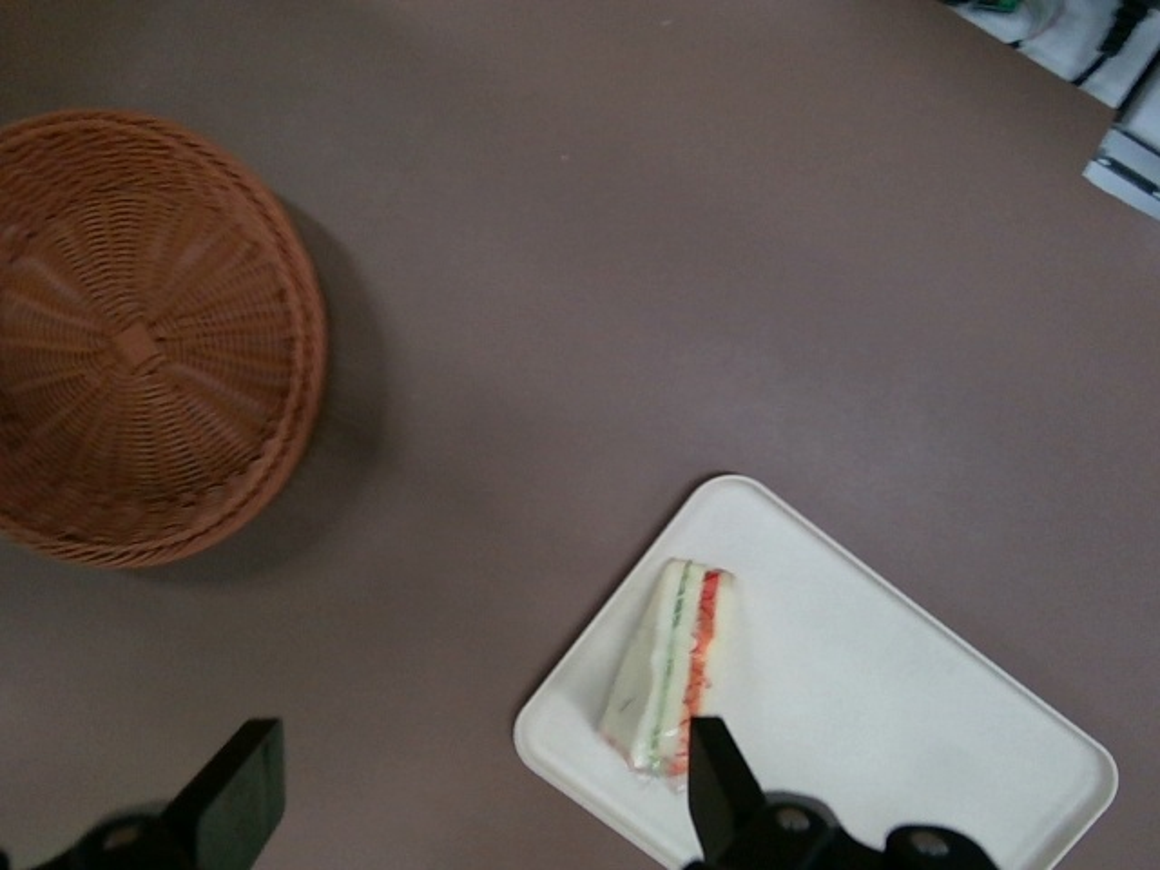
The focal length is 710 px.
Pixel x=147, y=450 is 2 centimeters above the table.
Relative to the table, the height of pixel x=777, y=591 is 0 centimeters.
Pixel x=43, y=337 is 2 centimeters above the table.
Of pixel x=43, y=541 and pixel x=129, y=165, pixel x=43, y=541 is higher.
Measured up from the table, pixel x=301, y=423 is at 5 centimeters.
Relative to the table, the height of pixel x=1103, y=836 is 0 centimeters.
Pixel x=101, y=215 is 2 centimeters above the table.
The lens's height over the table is 49 centimeters.
